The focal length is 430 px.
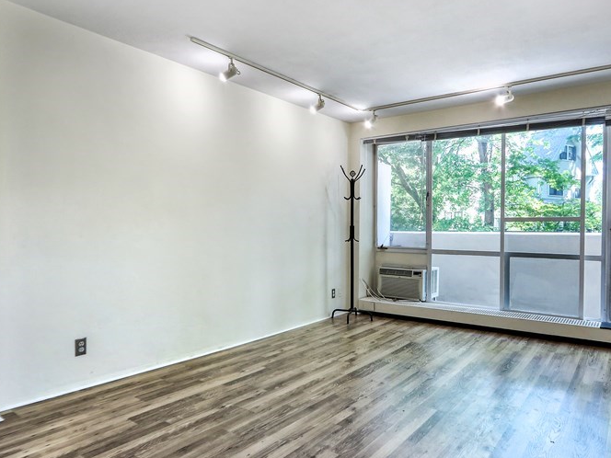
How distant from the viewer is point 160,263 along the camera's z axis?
363cm

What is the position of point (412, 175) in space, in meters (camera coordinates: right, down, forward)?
(1.45, -0.73, 5.86)

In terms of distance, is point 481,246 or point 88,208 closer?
point 88,208

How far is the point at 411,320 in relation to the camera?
561 cm

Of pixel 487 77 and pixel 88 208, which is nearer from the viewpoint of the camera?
pixel 88 208

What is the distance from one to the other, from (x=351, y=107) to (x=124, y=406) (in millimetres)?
4042

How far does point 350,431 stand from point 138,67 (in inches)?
124

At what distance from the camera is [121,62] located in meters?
3.34

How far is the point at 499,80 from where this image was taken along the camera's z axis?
429cm

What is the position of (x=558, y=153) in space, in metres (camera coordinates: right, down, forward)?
(2.81, -0.85, 4.84)

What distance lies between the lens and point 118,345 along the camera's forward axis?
10.9 feet

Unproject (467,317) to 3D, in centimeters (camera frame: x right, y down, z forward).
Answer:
(196, 108, 522)

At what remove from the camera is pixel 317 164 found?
18.0 feet

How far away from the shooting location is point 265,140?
4.70 metres

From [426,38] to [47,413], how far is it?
3745mm

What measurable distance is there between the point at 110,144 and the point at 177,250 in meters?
1.04

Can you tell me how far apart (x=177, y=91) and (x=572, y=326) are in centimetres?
464

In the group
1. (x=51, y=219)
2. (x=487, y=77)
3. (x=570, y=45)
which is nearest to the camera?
(x=51, y=219)

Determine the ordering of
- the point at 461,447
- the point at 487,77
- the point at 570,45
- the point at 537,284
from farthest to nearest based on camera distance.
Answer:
the point at 537,284 > the point at 487,77 > the point at 570,45 > the point at 461,447

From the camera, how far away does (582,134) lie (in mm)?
4702

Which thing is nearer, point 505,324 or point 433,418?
point 433,418

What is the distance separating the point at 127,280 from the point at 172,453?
61.3 inches

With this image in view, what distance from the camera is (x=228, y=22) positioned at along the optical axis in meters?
3.03
